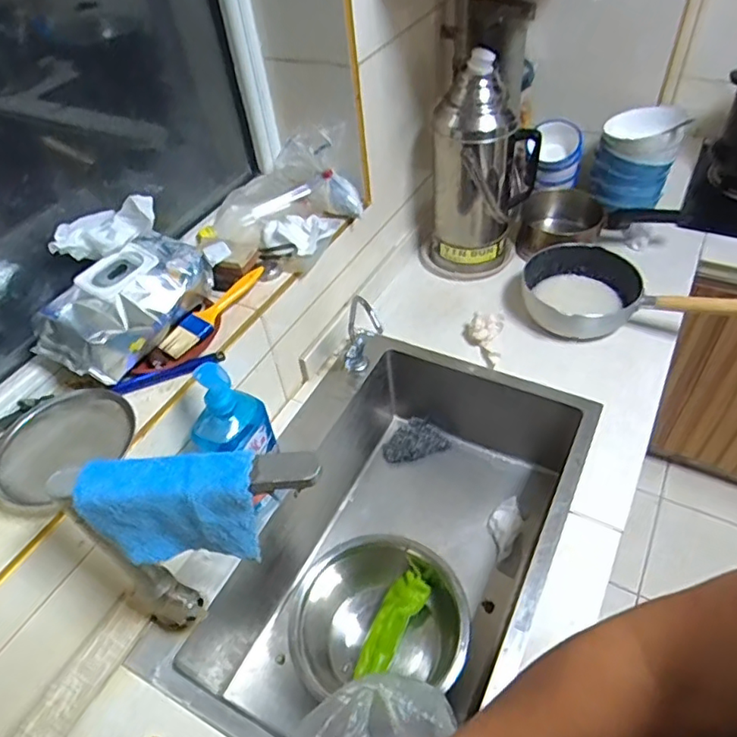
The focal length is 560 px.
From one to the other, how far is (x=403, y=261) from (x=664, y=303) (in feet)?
1.689

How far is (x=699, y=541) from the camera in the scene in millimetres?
1658

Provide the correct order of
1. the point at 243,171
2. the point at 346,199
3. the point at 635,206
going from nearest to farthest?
the point at 346,199 → the point at 243,171 → the point at 635,206

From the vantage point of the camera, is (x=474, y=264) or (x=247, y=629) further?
(x=474, y=264)

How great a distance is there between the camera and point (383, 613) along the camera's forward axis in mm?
861

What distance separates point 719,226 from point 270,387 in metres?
1.125

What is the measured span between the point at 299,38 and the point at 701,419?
136.7cm

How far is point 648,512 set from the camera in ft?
5.486

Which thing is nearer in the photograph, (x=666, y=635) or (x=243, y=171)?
(x=666, y=635)

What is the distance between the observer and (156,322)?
2.458ft

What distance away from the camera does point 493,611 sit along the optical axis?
0.917 m

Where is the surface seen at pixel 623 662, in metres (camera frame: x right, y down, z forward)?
(0.161, 0.185, 0.355)

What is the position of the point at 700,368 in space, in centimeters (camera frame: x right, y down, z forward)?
(83.7, 0.1, 142.1)

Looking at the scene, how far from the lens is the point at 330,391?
1.025m

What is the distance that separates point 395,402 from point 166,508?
709 mm

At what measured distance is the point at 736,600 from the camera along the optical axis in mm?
331

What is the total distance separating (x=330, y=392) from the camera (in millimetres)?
1024

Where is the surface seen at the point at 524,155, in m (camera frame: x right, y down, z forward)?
(0.370, -0.506, 1.339)

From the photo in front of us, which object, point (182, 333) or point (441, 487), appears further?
point (441, 487)

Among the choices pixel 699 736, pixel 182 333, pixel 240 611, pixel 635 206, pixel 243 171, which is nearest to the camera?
pixel 699 736

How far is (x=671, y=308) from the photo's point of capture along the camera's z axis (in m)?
0.976

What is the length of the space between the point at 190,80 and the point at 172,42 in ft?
0.224

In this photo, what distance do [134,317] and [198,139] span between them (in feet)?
1.968
